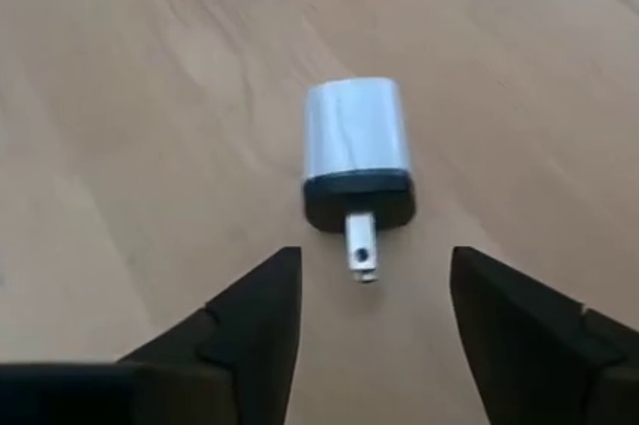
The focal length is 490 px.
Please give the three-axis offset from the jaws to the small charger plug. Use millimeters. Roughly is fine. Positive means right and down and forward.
(-3, -14, 15)
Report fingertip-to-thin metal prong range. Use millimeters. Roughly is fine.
16
